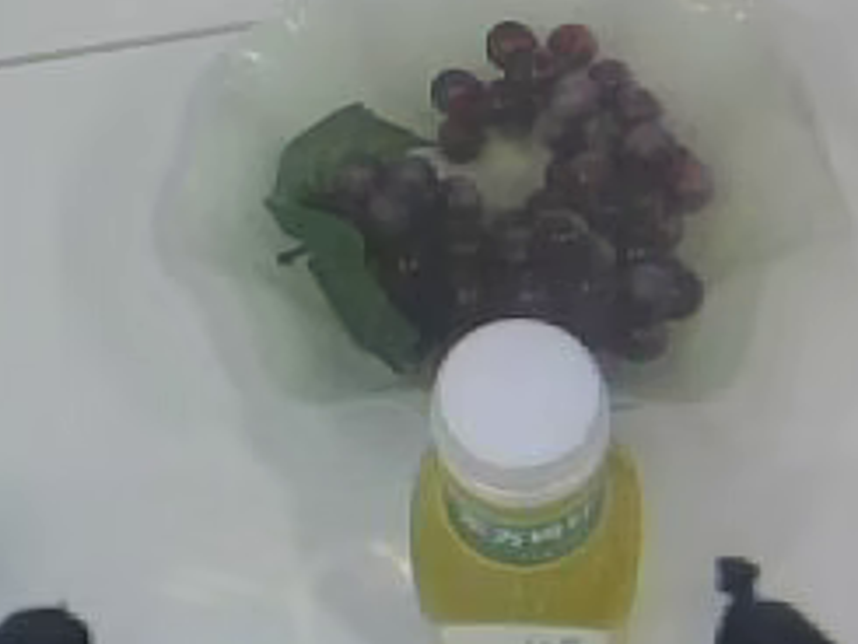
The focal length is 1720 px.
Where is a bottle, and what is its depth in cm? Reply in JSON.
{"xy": [523, 505], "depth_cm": 39.5}
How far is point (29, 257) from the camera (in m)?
0.668
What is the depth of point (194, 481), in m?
0.612
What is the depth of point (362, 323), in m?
0.587
